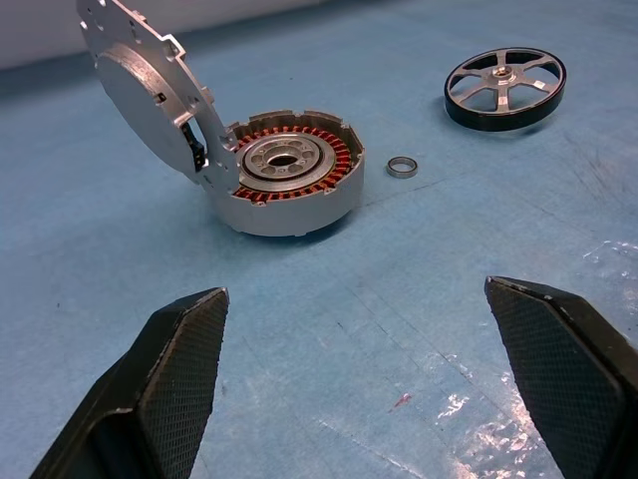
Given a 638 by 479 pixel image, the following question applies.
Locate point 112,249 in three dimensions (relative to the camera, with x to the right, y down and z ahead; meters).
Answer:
(-0.116, 0.005, 0.219)

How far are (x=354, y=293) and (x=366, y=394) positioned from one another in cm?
5.0

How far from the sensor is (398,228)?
222 millimetres

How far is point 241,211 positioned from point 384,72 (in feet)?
0.73

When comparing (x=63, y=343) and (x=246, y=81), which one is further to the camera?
(x=246, y=81)

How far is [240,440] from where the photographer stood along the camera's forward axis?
0.491 ft

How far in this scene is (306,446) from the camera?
14.8 centimetres

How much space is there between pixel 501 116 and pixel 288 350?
220mm

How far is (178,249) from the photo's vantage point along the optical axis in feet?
0.71

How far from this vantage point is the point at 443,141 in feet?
0.91

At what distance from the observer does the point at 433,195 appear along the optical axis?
0.788 feet

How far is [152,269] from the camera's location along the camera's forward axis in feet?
0.68

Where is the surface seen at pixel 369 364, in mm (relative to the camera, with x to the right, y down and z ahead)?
(21, 53, 169)

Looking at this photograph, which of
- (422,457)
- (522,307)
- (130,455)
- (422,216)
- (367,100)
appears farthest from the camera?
(367,100)

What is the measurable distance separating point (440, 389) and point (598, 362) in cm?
10.5

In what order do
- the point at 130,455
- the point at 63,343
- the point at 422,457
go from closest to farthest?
1. the point at 130,455
2. the point at 422,457
3. the point at 63,343

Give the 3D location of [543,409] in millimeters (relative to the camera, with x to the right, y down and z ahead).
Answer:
(46, 35, 80)

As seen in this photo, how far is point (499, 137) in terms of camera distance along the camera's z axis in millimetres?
279

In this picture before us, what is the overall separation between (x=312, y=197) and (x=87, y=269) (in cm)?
12.7

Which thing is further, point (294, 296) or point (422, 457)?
point (294, 296)

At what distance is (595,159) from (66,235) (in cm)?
33.4

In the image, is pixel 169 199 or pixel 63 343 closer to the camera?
pixel 63 343

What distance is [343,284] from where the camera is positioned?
0.20 metres
